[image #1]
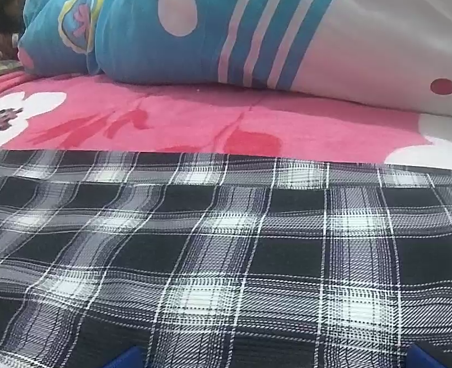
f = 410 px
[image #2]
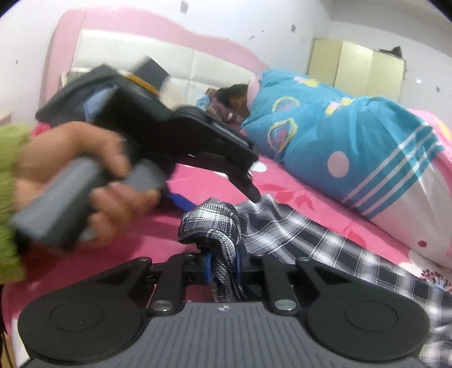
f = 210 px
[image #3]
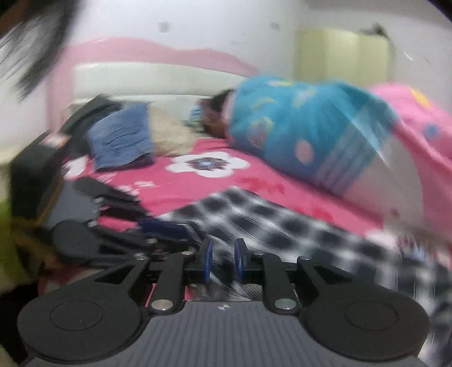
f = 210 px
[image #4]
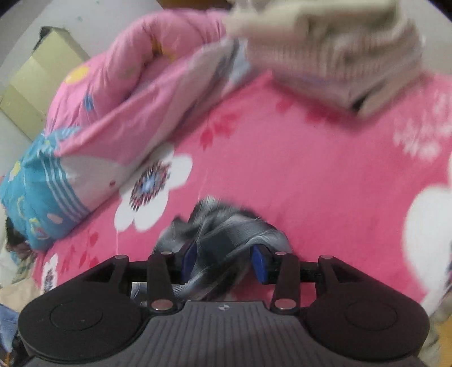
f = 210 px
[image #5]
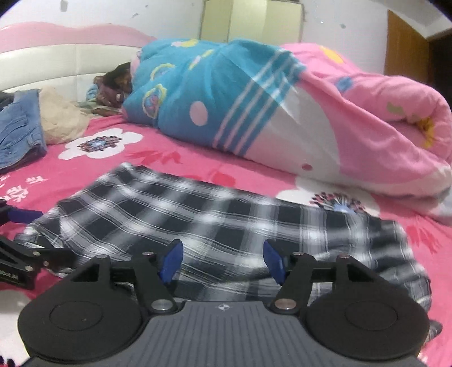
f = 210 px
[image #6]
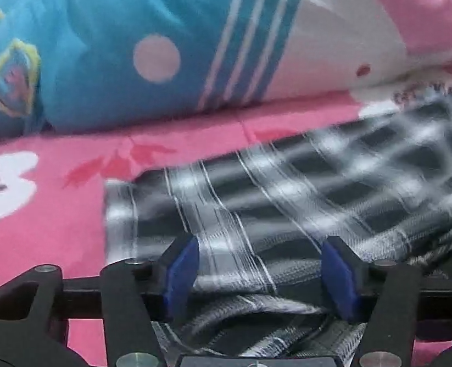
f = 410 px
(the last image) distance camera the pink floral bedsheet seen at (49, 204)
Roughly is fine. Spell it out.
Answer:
thirty-six centimetres
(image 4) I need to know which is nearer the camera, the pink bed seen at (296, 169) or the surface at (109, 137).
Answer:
the pink bed seen at (296, 169)
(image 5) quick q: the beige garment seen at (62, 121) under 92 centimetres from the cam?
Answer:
yes
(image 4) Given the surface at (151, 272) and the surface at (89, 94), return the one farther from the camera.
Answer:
the surface at (89, 94)
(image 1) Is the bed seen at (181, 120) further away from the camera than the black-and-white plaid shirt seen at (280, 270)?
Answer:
yes
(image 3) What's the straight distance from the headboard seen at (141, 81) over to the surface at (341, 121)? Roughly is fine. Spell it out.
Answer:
one hundred one centimetres
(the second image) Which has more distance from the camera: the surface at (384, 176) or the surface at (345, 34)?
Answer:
the surface at (345, 34)
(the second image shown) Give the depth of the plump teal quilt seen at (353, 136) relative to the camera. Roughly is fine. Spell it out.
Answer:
thirty-nine centimetres
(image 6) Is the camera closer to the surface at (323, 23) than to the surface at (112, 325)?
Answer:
no
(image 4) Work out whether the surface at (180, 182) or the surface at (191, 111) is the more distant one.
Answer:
the surface at (191, 111)
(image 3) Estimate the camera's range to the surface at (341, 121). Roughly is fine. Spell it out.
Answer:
thirty-eight centimetres
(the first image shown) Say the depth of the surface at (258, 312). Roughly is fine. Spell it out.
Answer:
fifteen centimetres
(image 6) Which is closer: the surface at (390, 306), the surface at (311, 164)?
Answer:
the surface at (390, 306)
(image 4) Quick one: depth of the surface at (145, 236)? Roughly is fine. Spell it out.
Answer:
thirty-eight centimetres
